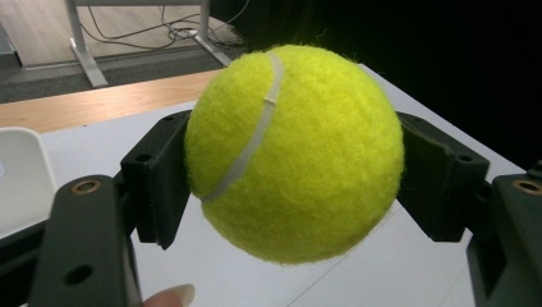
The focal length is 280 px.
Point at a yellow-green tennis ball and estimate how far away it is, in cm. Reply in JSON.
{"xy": [294, 149], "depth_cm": 5.6}
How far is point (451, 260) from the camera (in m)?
0.327
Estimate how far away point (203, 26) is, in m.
1.967
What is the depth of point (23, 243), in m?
0.064
